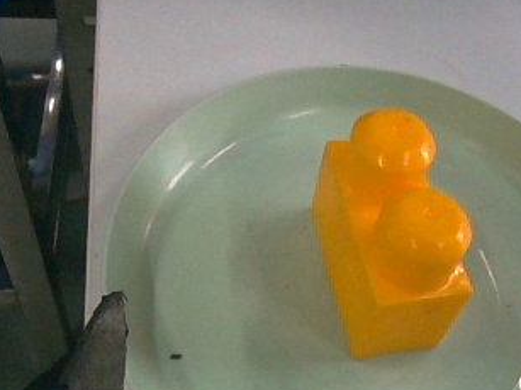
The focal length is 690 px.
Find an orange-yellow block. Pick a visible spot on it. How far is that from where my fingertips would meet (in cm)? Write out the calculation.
Where the fingertips would meet: pixel (395, 366), depth ≈ 10.0 cm
Orange-yellow block: pixel (396, 238), depth ≈ 18.8 cm
Ahead = object depth − fingertip depth = 18.8 − 10.0 = 8.8 cm
Right of the fingertips ≈ 0.8 cm
Down from the fingertips ≈ -1.5 cm
Total distance = √(ahead² + right² + down²) = √(8.8² + 0.8² + (-1.5)²) = 9.0 cm
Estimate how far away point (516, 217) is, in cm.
27.3
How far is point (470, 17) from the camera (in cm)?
36.5
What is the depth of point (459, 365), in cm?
22.7
